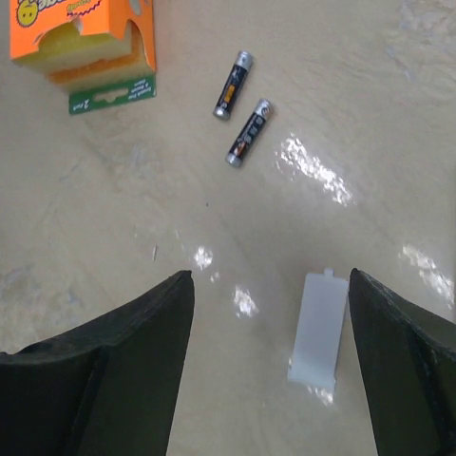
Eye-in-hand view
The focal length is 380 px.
how far to the battery at <241, 66> from the fingertips
Give it in centimetres. No need to be exact.
Roughly 14 centimeters
